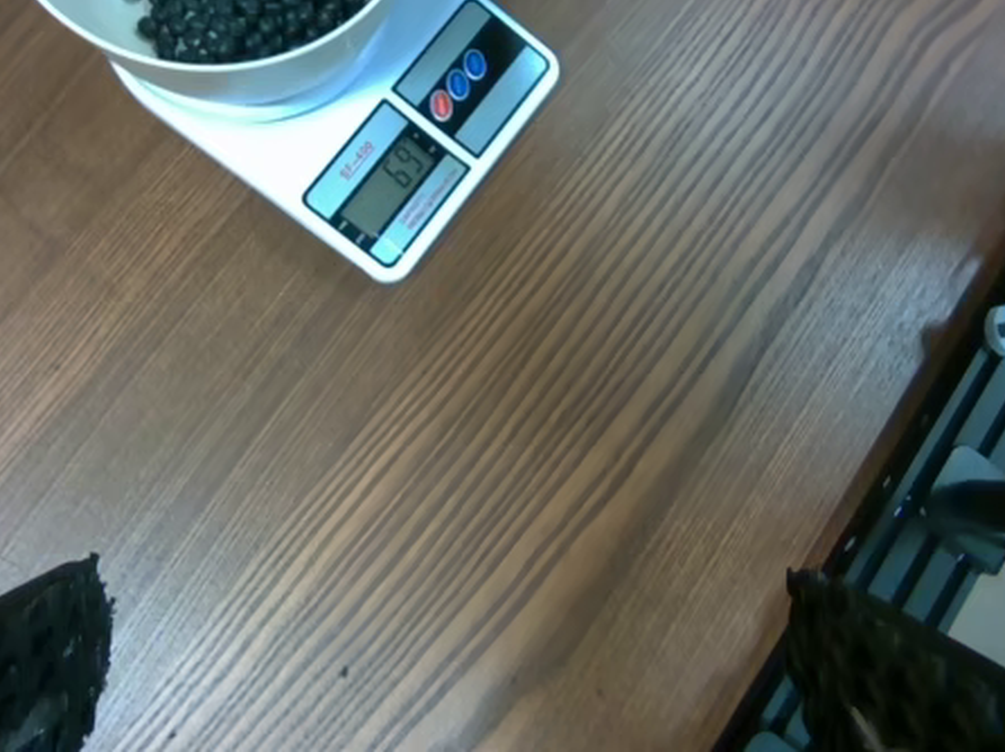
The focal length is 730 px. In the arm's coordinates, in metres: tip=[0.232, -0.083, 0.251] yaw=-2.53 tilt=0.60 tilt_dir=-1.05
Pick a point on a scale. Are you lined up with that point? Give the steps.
Scale: at (375, 151)
Where the gripper would land, going straight down: (428, 494)
Error right in the picture: about -0.029 m
Error up in the picture: about 0.166 m
Picture right, in the arm's axes = (cos(yaw), sin(yaw)) = (cos(-2.53), sin(-2.53)) = (-0.819, -0.574)
Picture up, in the arm's axes = (-sin(yaw), cos(yaw)) = (0.574, -0.819)
Move = error right * picture right + error up * picture up = -0.029 * (-0.819, -0.574) + 0.166 * (0.574, -0.819) = (0.119, -0.119) m
Target = tip + move = (0.232, -0.083) + (0.119, -0.119) = (0.351, -0.202) m
Length of the move = sqrt(0.119^2 + (-0.119)^2) = 0.168 m
Lined up (within 0.02 m)? 0.168 >= 0.02, so no
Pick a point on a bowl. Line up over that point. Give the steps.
Bowl: at (89, 1)
Where the gripper would land, going straight down: (428, 494)
Error right in the picture: about -0.150 m
Error up in the picture: about 0.210 m
Picture right, in the arm's axes = (cos(yaw), sin(yaw)) = (cos(-2.53), sin(-2.53)) = (-0.819, -0.574)
Picture up, in the arm's axes = (-sin(yaw), cos(yaw)) = (0.574, -0.819)
Move = error right * picture right + error up * picture up = -0.150 * (-0.819, -0.574) + 0.210 * (0.574, -0.819) = (0.243, -0.086) m
Target = tip + move = (0.232, -0.083) + (0.243, -0.086) = (0.475, -0.169) m
Length of the move = sqrt(0.243^2 + (-0.086)^2) = 0.258 m
Lined up before the move (within 0.02 m)? 0.258 >= 0.02, so no
